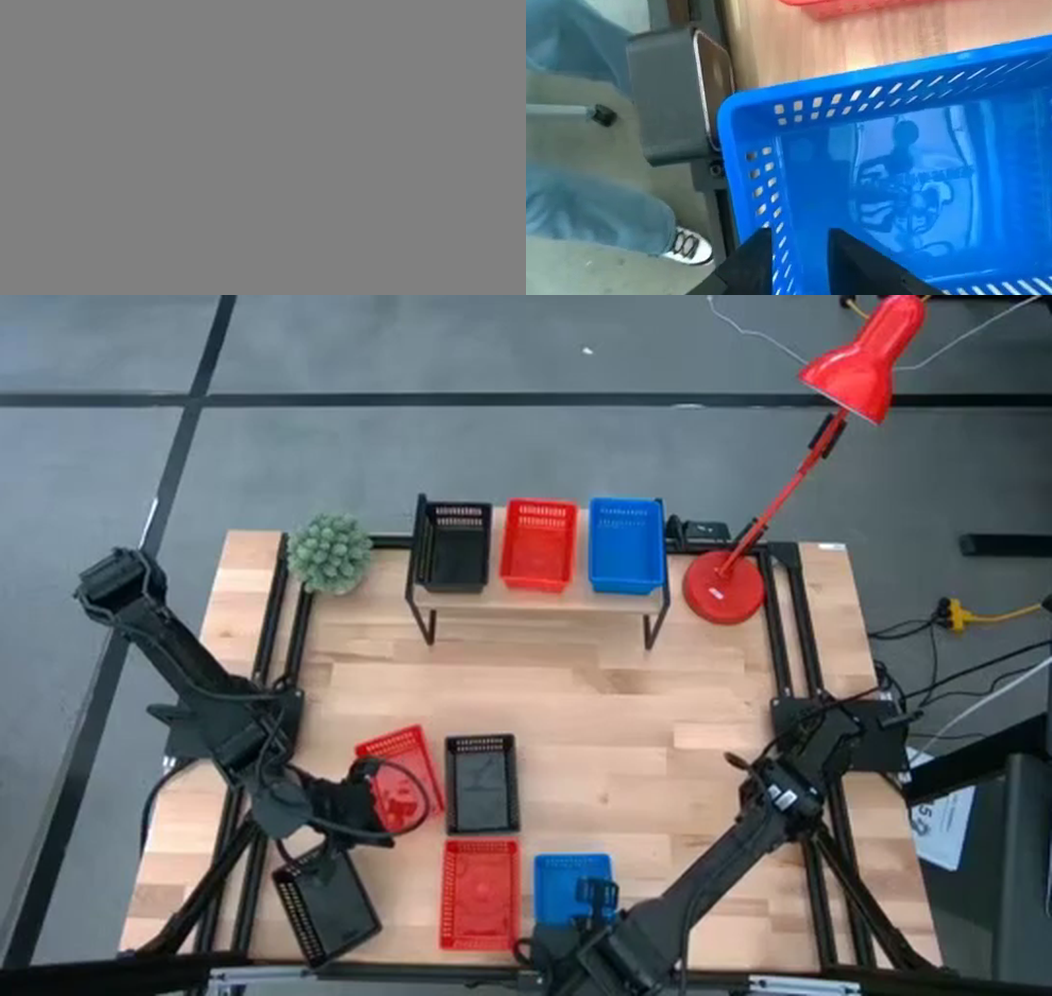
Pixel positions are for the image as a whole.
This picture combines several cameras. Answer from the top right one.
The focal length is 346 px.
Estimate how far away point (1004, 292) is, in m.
0.161
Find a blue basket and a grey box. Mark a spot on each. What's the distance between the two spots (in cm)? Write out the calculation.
Blue basket: pixel (931, 173), depth ≈ 16.4 cm
Grey box: pixel (678, 93), depth ≈ 11.2 cm
Offset across the image ≈ 10.9 cm
Depth offset = 16.4 − 11.2 = 5.2 cm
Distance = √(offset across the image² + depth offset²) = √(10.9² + 5.2²) = 12.1 cm
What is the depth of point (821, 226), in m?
0.171
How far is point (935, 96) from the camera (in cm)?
14.1
